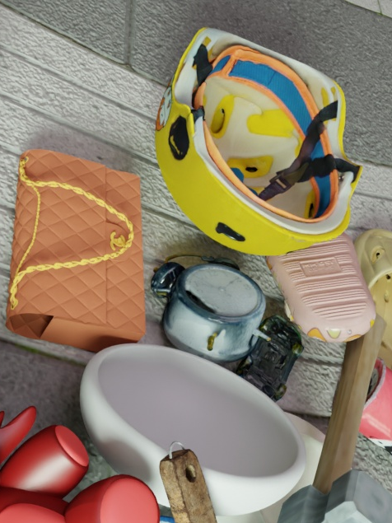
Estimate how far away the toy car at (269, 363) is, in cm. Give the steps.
Edge pixels: (293, 323), (256, 387)
Real size across the line of sight ≈ 6.9 cm
Size in pixels = √((293 - 256)² + (387 - 323)²) = 74 px
Focal length ≈ 760 px
Depth = focal length × real size / size in pixels = 760 × 6.9 / 74 = 70.9 cm
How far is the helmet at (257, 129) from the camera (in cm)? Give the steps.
Edge pixels: (253, 42), (253, 255)
Real size across the line of sight ≈ 21.4 cm
Size in pixels = 255 - 42 = 213 px
Depth = focal length × real size / size in pixels = 760 × 21.4 / 213 = 76.4 cm
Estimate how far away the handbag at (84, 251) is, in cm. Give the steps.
Edge pixels: (75, 157), (76, 348)
Real size across the line of sight ≈ 16.1 cm
Size in pixels = √((76 - 75)² + (348 - 157)²) = 191 px
Depth = focal length × real size / size in pixels = 760 × 16.1 / 191 = 64.1 cm
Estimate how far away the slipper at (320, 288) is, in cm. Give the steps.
Edge pixels: (310, 245), (345, 342)
Real size across the line of sight ≈ 10.4 cm
Size in pixels = √((345 - 310)² + (342 - 245)²) = 103 px
Depth = focal length × real size / size in pixels = 760 × 10.4 / 103 = 76.7 cm
